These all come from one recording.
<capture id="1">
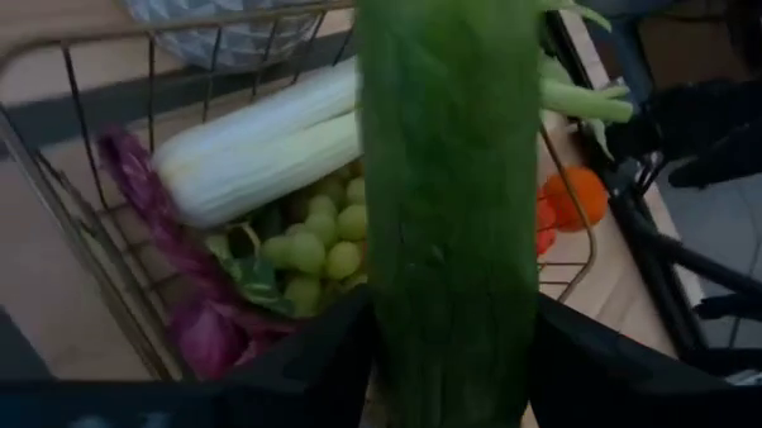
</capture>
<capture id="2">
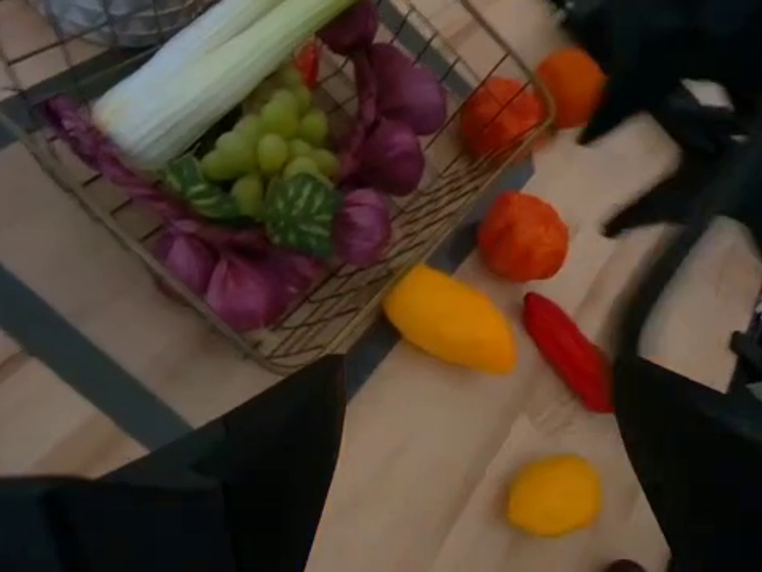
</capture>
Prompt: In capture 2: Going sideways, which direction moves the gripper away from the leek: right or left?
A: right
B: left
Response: A: right

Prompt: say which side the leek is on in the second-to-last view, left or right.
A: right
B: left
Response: B: left

